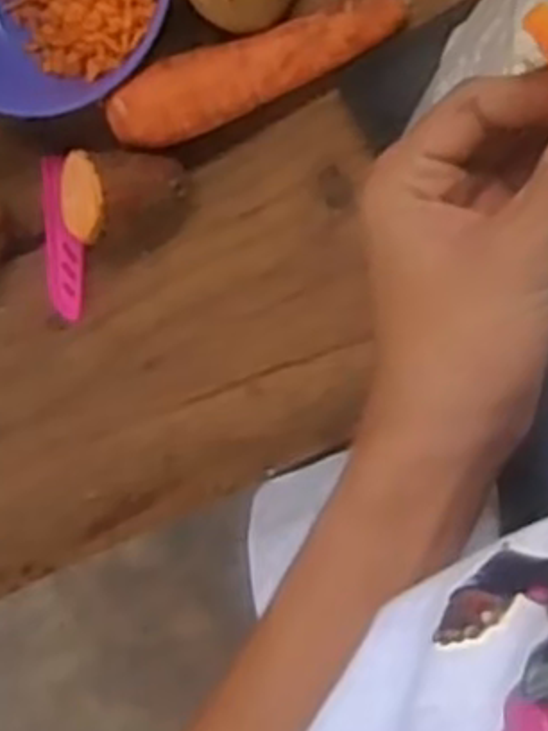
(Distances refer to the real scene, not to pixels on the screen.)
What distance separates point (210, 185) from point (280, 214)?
4.1 cm

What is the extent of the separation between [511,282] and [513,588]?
84mm

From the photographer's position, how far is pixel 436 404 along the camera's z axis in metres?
0.34

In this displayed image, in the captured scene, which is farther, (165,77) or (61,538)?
(61,538)

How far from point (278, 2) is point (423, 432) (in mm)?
315

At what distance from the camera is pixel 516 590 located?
0.31 metres

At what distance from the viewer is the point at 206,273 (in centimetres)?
63.6

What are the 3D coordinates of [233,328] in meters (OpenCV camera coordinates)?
(-0.022, -0.021, 0.635)

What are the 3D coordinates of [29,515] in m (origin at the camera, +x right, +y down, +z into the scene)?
(-0.136, 0.081, 0.678)

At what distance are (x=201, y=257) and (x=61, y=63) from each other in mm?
133

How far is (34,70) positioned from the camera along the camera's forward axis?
25.36 inches

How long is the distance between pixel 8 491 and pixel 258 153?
23.8 centimetres

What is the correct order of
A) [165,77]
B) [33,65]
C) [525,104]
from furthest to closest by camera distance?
1. [33,65]
2. [165,77]
3. [525,104]

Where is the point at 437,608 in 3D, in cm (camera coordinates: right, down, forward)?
(4.4, 6.3, 31.5)

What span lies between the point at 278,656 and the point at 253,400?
27.9cm

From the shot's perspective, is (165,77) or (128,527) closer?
(165,77)

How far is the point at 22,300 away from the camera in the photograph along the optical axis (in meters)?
0.66

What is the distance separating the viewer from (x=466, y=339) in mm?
333

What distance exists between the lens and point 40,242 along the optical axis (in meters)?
0.65

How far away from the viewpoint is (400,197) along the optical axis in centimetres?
35.2

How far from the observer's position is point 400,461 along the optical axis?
13.65 inches

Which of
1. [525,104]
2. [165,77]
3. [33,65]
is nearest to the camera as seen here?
[525,104]
